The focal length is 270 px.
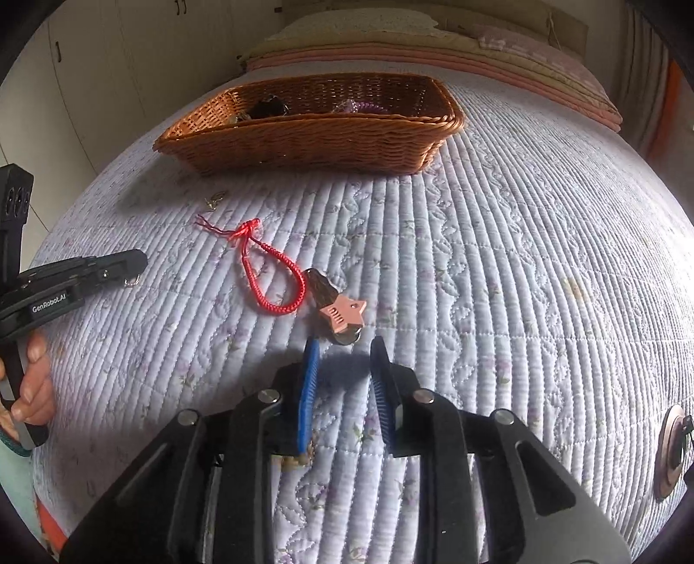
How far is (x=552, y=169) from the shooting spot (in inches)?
9.53

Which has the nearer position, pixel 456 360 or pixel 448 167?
pixel 456 360

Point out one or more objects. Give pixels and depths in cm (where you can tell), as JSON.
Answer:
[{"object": "red cord bracelet", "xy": [269, 269]}, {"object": "pink star charm", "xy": [345, 315], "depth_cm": 13.8}, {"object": "wicker basket", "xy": [304, 143], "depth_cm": 19.0}]

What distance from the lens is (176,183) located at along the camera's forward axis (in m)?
0.25

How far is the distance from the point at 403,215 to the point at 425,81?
0.682ft

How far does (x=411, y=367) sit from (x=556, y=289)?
0.399 feet

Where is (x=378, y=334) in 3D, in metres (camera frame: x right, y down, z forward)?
(0.017, 0.027, 0.137)

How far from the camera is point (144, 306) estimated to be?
0.502 feet

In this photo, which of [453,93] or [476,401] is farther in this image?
[453,93]

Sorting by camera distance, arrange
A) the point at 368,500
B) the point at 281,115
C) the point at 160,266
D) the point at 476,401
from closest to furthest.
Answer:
the point at 368,500 < the point at 476,401 < the point at 160,266 < the point at 281,115

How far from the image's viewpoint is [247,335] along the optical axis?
0.454 ft

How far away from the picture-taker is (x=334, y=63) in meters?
0.71

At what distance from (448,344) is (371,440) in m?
0.06

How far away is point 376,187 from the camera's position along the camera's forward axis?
21.0cm

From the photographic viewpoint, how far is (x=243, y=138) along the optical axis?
18.0cm

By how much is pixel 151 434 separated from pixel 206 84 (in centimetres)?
196.3

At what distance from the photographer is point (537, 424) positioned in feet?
0.32

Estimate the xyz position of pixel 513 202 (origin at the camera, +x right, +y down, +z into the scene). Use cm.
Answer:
(15.1, -7.2, 20.0)
